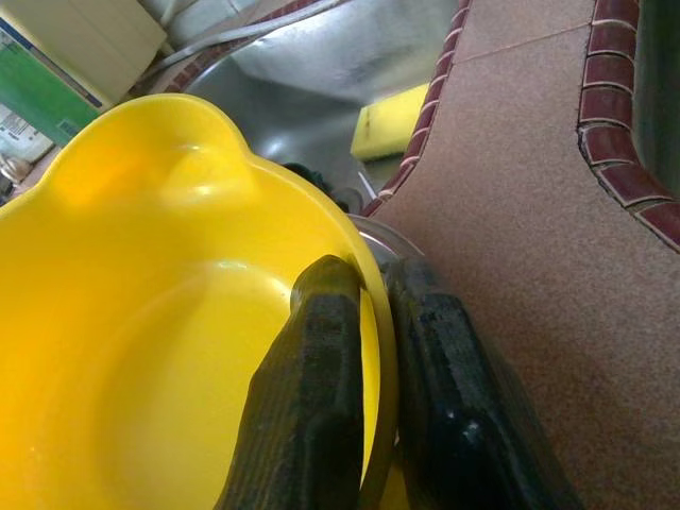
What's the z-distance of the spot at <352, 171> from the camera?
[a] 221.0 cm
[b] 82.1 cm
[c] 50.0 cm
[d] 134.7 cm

c

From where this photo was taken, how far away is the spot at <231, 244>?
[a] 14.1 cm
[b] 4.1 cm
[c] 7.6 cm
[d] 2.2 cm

a

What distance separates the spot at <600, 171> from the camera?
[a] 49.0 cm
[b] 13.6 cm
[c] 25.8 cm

b

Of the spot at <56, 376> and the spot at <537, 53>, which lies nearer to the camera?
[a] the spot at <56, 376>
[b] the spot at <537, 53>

a

